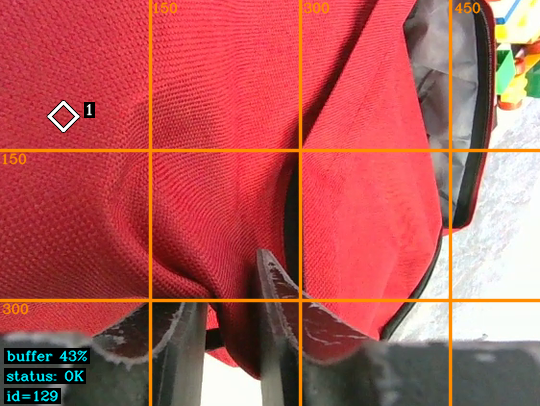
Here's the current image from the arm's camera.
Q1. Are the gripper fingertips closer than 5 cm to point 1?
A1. no

